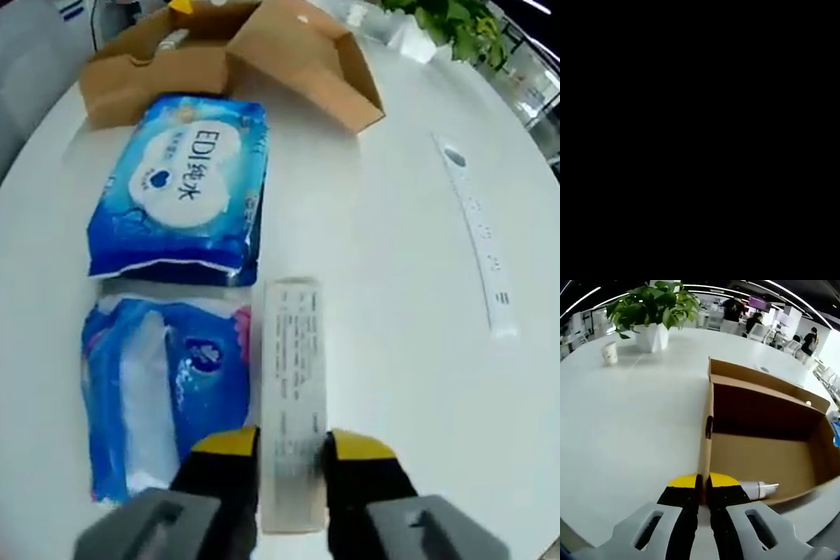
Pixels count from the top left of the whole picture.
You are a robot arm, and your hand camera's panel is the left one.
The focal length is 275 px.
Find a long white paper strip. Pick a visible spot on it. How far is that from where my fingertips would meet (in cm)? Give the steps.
Where the fingertips would meet: at (317, 413), depth ≈ 12.8 cm
Long white paper strip: at (293, 396), depth ≈ 10.8 cm
Ahead = object depth - fingertip depth = 10.8 - 12.8 = -2.0 cm
Right of the fingertips ≈ -1.2 cm
Down from the fingertips ≈ -1.6 cm
Total distance = √(ahead² + right² + down²) = √((-2.0)² + (-1.2)² + (-1.6)²) = 2.8 cm
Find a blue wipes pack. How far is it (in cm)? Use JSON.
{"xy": [185, 188], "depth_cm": 16.1}
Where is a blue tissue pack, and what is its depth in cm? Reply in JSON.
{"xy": [159, 390], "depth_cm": 10.1}
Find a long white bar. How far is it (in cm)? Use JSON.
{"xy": [478, 233], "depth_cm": 26.7}
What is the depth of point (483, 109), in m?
0.452
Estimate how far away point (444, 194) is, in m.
0.271
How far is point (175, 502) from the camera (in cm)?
5.2
